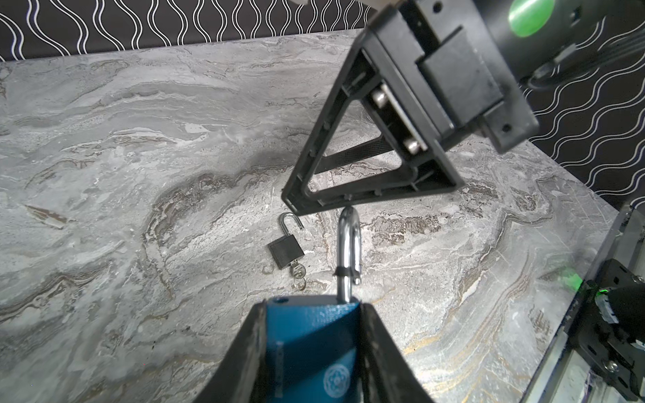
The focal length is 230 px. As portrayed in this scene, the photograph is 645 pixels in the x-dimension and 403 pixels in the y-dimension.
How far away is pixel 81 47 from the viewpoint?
38.6 cm

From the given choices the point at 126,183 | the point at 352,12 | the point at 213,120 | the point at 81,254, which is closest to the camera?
the point at 81,254

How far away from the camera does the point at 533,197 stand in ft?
1.43

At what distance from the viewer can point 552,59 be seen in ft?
0.32

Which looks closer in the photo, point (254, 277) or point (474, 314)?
point (254, 277)

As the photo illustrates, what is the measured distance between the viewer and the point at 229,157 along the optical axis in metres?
0.33

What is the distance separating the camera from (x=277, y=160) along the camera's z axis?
1.143 ft

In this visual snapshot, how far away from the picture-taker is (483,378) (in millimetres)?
264

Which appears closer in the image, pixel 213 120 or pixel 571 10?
pixel 571 10

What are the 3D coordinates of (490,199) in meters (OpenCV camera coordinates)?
(0.289, -0.005, 0.410)

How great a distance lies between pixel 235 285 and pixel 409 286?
0.21m

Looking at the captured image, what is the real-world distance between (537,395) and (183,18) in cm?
76.8

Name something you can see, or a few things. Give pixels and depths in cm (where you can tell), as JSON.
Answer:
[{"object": "small black padlock", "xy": [286, 251], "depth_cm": 26.9}, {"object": "key", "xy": [297, 272], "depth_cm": 26.8}, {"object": "blue padlock", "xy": [312, 349]}]

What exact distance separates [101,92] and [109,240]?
24.3 cm

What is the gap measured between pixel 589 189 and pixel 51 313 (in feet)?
2.77

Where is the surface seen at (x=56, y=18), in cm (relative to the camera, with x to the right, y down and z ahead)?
(-43.5, -27.9, 34.6)

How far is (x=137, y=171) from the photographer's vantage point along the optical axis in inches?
11.32

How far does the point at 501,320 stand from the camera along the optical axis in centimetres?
30.3
